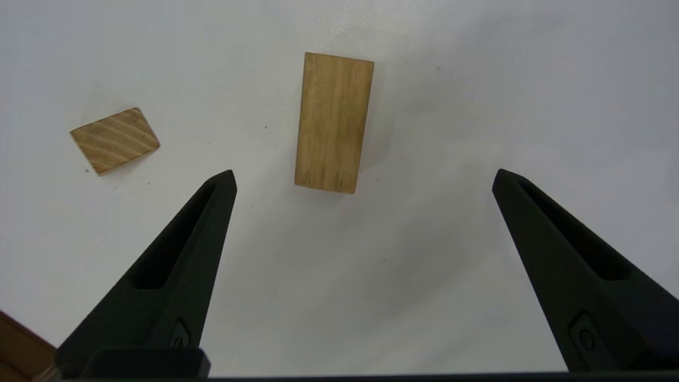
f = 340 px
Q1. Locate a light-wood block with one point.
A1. [334, 123]

